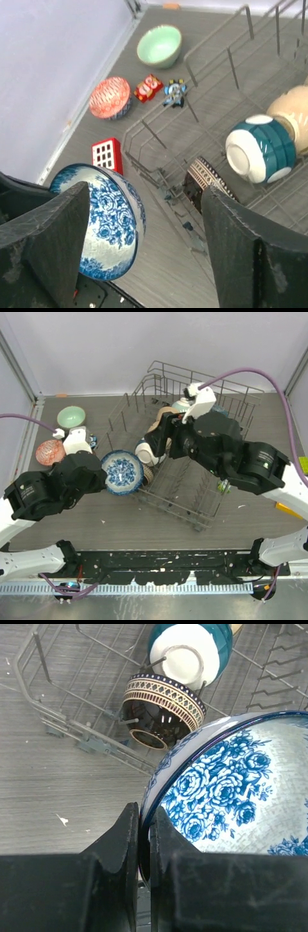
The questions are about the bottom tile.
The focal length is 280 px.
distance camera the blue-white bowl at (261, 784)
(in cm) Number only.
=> 17.9
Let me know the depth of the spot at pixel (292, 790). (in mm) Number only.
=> 173
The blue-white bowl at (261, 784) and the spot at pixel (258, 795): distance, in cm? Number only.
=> 0.8
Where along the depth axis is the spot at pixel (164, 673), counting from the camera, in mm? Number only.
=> 369
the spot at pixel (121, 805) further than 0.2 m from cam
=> Yes.
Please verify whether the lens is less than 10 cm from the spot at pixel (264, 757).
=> No.
